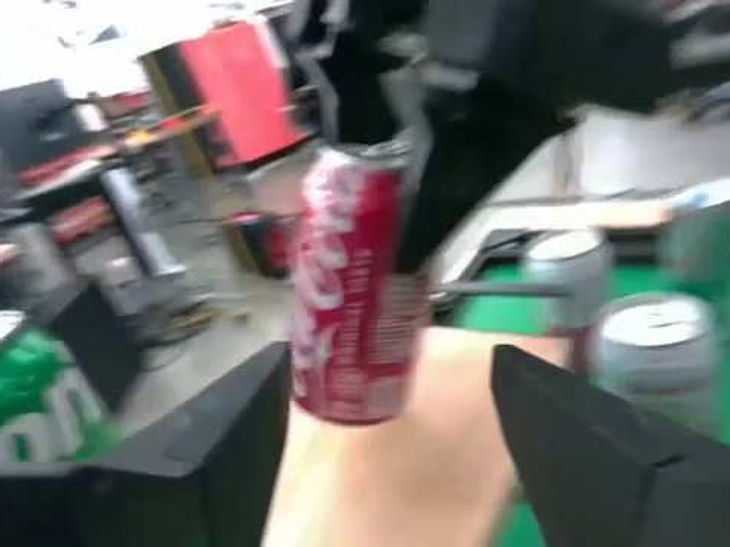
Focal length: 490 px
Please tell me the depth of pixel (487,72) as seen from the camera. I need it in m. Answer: 0.1 m
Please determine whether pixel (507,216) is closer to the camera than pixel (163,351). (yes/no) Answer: Yes
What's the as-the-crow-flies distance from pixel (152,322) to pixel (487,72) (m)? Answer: 3.1 m
